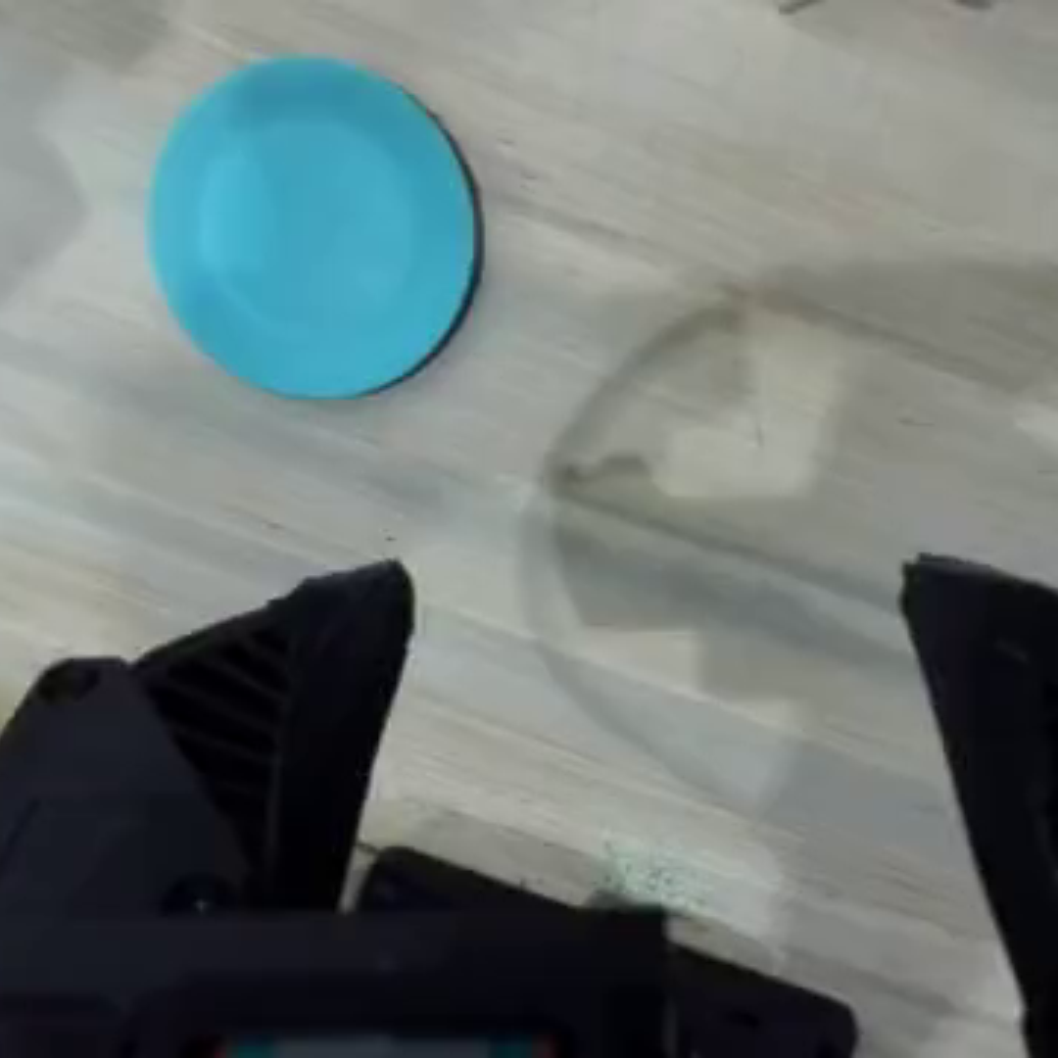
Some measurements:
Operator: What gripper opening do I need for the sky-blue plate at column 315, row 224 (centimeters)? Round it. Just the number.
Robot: 12
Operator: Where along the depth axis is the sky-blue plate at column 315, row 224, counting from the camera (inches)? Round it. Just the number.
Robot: 15
